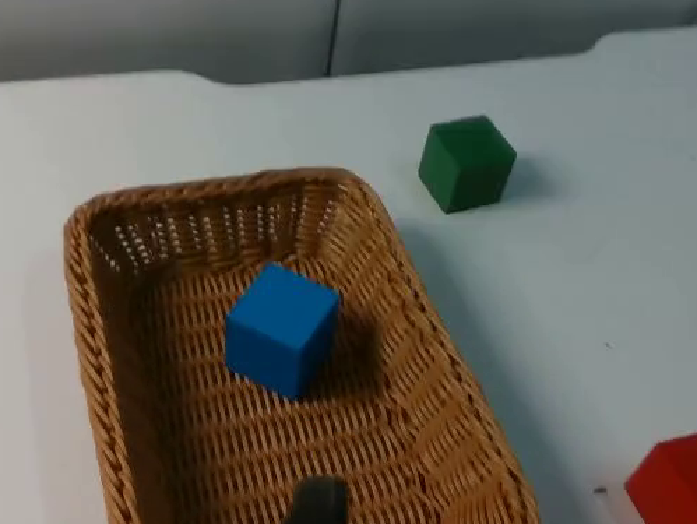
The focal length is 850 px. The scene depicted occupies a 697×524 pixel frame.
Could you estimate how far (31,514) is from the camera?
0.456 metres

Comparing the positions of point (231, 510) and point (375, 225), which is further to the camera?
point (375, 225)

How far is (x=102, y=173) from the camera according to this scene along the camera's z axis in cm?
64.4

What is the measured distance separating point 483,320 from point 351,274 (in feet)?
0.321

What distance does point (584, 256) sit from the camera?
644 millimetres

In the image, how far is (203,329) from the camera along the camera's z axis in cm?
54.2

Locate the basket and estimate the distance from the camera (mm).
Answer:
(451, 397), 470 mm

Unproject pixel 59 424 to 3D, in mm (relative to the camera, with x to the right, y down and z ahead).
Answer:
(-167, 94, 495)

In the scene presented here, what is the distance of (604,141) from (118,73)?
0.435 meters

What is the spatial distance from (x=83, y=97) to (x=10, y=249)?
0.175m

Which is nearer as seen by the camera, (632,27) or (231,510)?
(231,510)

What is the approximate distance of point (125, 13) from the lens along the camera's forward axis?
2.437 feet

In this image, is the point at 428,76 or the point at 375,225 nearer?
the point at 375,225

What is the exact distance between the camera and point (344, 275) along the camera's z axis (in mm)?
581

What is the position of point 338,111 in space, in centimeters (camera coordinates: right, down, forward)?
(-0.8, -12.8, 73.1)

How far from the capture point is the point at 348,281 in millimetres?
576

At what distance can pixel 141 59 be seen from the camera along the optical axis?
77.9 cm

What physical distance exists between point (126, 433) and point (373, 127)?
1.238 feet
